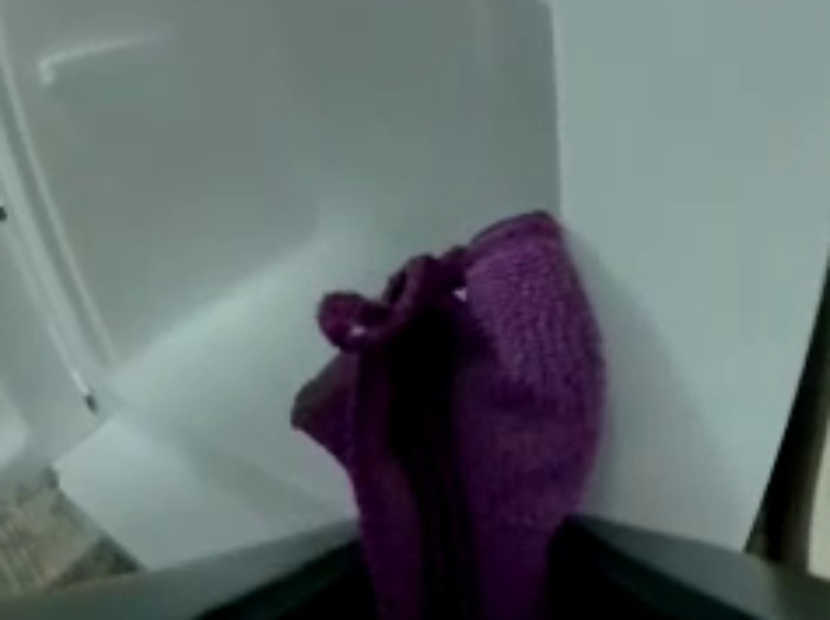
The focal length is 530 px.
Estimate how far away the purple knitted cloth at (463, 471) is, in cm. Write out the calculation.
True span ≈ 4.2 cm
Edges: (357, 508), (599, 424)
Span in the image = √((599 − 357)² + (508 − 424)²) = 256 px
Depth = focal length × true span / span in the image = 530 × 4.2 / 256 = 8.7 cm
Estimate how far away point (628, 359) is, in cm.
8.9
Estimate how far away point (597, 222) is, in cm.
8.2
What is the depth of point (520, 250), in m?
0.085
